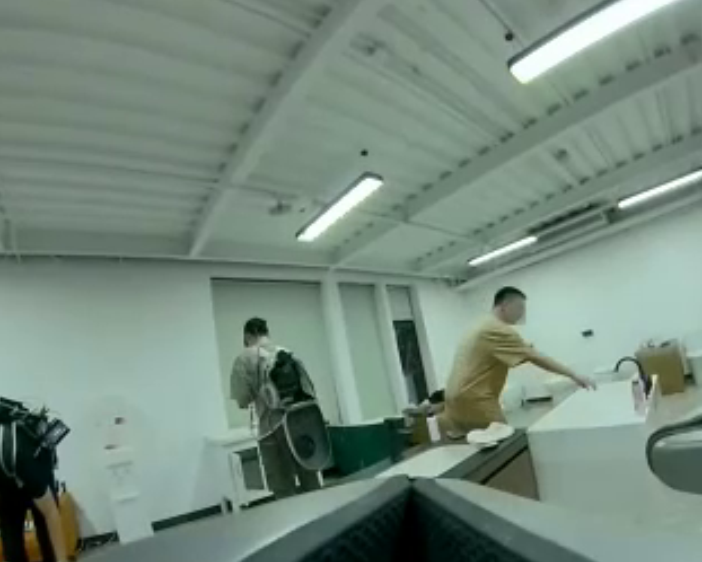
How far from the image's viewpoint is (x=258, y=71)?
183.0cm

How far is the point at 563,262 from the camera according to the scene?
187.85 inches

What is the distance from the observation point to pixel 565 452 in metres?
1.57

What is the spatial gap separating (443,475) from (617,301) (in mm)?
4851

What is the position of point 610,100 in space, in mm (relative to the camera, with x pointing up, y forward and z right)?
(1428, 1998, 1883)

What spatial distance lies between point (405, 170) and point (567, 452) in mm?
2589

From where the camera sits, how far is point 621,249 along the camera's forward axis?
161.79 inches

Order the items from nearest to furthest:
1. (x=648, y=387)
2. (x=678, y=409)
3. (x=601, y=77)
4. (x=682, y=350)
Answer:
(x=648, y=387) < (x=601, y=77) < (x=678, y=409) < (x=682, y=350)

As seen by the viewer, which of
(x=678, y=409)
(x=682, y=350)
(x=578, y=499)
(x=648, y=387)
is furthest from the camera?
(x=682, y=350)

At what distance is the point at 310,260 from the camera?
443.7 centimetres

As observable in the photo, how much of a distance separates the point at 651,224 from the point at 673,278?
854 millimetres

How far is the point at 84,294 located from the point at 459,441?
11.388ft

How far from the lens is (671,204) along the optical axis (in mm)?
3409

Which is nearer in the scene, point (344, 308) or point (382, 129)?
point (382, 129)

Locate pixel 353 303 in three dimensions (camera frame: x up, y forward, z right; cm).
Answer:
(-32.9, 502.4, 2.9)

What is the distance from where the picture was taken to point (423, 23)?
162.6cm

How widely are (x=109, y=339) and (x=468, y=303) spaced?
4.90 meters

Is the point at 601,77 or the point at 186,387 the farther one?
the point at 186,387

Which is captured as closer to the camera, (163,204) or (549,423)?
(549,423)

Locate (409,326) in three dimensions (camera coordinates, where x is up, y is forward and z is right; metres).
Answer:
(-0.694, 5.166, 0.898)

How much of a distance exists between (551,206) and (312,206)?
2.95 metres

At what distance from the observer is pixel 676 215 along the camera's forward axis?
352.1 cm

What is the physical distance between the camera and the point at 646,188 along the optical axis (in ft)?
10.54
